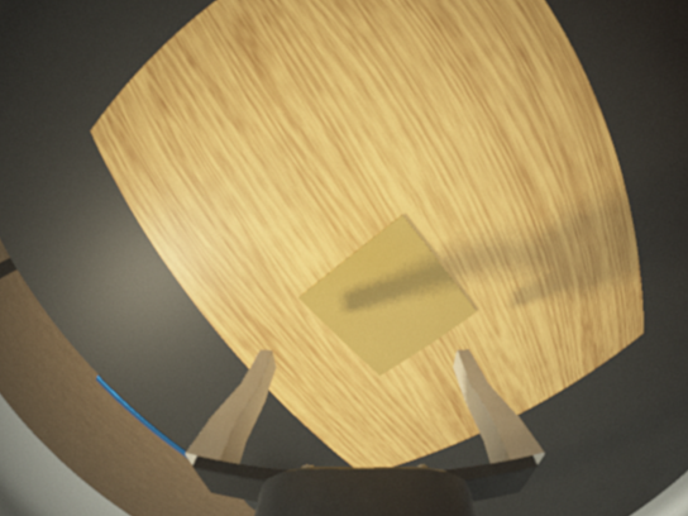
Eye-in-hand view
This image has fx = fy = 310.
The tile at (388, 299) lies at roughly 19.1 centimetres from the camera.
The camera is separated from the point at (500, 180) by 16.3 centimetres.
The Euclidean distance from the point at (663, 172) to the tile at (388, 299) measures 23.7 centimetres.
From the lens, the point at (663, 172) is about 14.3 centimetres away.
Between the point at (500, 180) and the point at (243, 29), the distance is 17.5 centimetres.
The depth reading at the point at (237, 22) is 14.2 centimetres.
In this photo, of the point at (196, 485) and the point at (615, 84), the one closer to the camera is the point at (615, 84).
